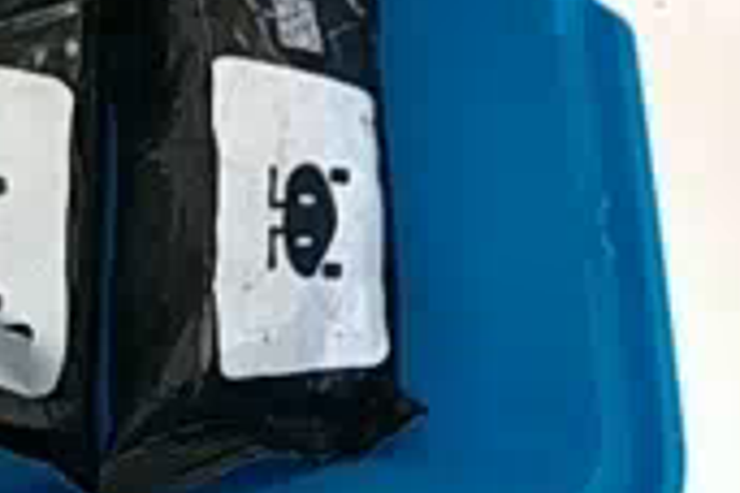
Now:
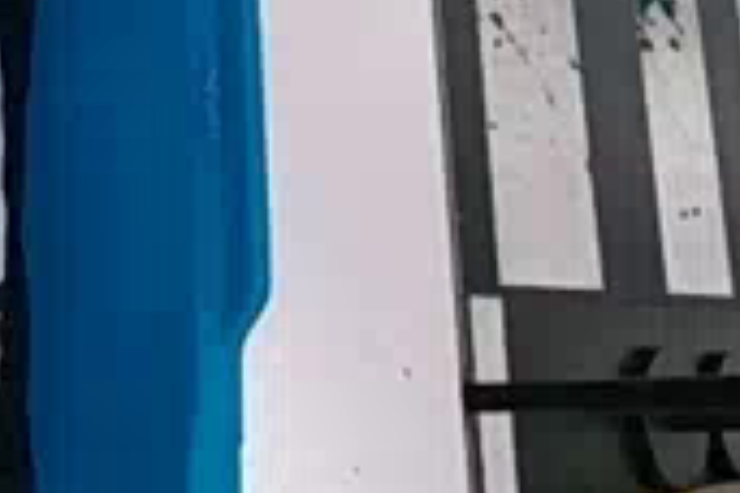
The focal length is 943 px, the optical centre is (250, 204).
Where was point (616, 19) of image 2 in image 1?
out of view
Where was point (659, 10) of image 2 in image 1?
out of view
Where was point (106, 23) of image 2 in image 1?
out of view
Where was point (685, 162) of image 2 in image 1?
out of view
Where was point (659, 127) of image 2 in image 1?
out of view
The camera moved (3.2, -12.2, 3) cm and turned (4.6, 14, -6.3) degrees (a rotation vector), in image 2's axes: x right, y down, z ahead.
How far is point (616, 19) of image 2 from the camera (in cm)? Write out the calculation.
Match in image 1: out of view, so can't triangulate
Depth by eye ≈ 231.9 cm
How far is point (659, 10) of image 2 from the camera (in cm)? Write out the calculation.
Match in image 1: out of view, so can't triangulate
Depth by eye ≈ 251.4 cm
